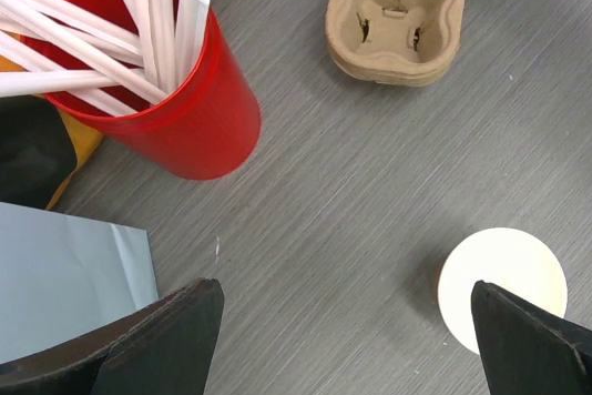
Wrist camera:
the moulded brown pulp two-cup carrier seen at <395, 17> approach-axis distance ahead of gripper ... 0.31m
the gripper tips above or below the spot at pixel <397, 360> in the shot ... Above
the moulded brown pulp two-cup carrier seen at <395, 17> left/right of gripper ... Right
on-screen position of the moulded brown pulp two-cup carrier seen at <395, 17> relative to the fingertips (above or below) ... Above
